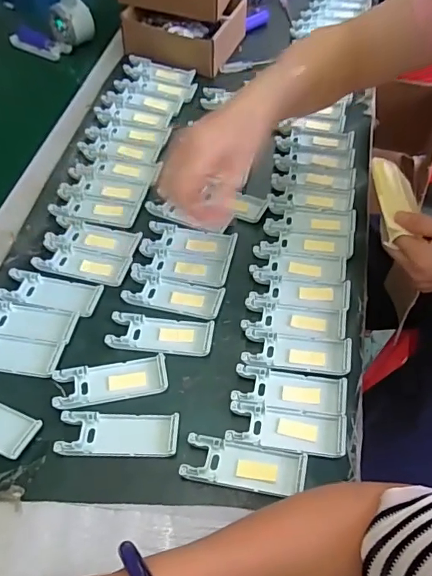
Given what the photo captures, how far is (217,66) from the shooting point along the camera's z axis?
0.806 m

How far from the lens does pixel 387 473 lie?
1.957 ft

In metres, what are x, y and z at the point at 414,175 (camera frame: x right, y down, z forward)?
(0.421, -0.231, 1.015)

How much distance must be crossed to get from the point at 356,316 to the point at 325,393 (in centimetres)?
9.9

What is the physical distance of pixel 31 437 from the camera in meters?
0.403

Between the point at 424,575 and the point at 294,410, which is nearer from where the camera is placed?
the point at 424,575

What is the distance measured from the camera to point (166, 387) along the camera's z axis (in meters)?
0.434

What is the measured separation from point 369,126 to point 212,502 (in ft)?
1.900

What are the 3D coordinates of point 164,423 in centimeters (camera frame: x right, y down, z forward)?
(-4.7, 12.3, 40.7)

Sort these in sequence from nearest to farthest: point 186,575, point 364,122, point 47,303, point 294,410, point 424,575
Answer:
point 424,575 < point 186,575 < point 294,410 < point 47,303 < point 364,122

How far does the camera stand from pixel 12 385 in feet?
1.435

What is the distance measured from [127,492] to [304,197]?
16.34 inches

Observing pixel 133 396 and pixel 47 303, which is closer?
pixel 133 396

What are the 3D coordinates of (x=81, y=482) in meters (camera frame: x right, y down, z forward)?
(-0.112, 0.162, 0.370)

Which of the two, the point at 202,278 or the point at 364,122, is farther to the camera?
the point at 364,122

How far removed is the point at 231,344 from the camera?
0.469 metres

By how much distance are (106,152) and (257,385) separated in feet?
1.318

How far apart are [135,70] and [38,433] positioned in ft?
1.988

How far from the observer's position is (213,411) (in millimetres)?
414

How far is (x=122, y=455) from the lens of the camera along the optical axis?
0.390m

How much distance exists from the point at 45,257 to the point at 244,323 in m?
0.240

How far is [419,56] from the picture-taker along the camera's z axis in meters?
0.526

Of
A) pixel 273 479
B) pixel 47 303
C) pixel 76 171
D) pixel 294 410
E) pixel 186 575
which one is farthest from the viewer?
pixel 76 171
